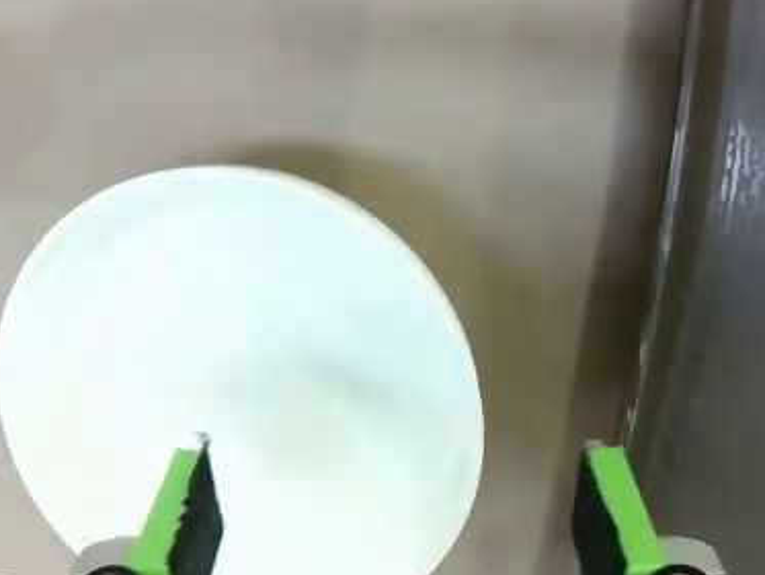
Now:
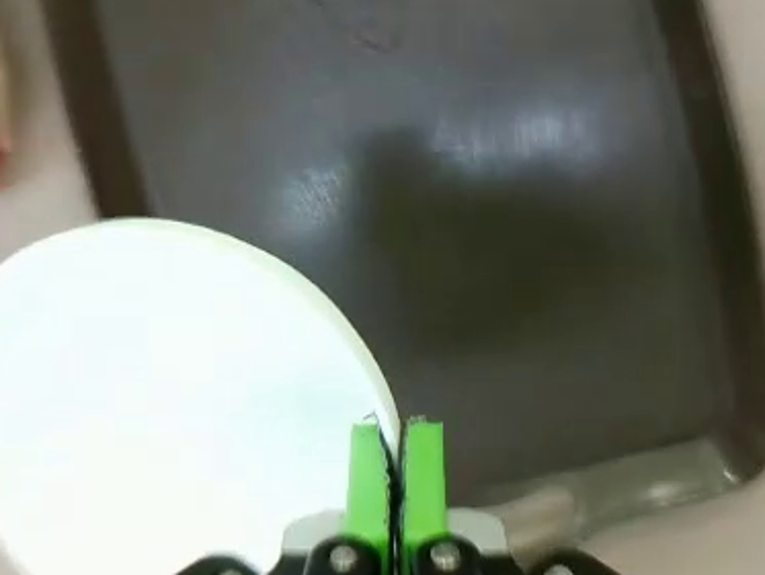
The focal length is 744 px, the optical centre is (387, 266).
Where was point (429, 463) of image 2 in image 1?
on the gripper
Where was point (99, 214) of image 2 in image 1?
[696, 17]
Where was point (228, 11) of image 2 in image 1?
out of view
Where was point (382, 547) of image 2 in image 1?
on the gripper
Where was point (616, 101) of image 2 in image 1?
out of view
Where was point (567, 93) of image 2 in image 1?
out of view
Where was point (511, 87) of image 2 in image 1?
out of view
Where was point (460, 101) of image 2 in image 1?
out of view
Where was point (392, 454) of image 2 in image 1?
on the gripper
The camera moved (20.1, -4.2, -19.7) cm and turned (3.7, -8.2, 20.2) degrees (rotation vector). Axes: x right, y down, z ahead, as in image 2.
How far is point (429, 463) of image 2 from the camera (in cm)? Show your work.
Same point in image 1: it moves with the camera, so can't triangulate
Depth ≈ 12.8 cm
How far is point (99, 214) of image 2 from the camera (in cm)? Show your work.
Same point in image 1: (696, 17)
Lens distortion: too large to triangulate
Depth ≈ 33.4 cm
